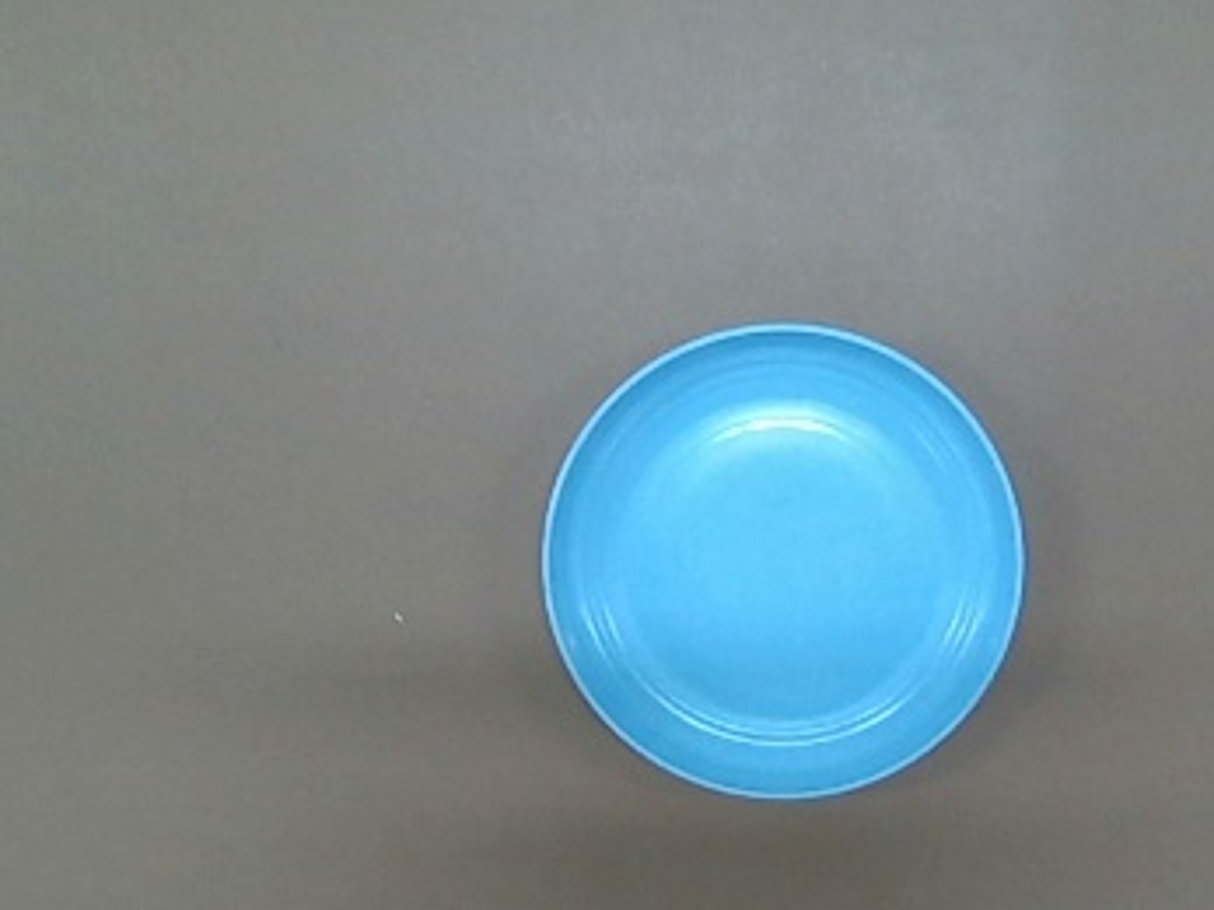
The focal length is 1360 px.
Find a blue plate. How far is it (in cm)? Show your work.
Position in the image: (785, 558)
Edges: (614, 392), (951, 729)
Apparent size = √((951 − 614)² + (729 − 392)²) = 477 px
True size ≈ 19.7 cm
Depth = focal length × true size ÷ apparent size = 1360 × 19.7 ÷ 477 = 56.2 cm
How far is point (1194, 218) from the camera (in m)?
0.56
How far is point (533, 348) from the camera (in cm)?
56.6
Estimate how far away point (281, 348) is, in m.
0.57
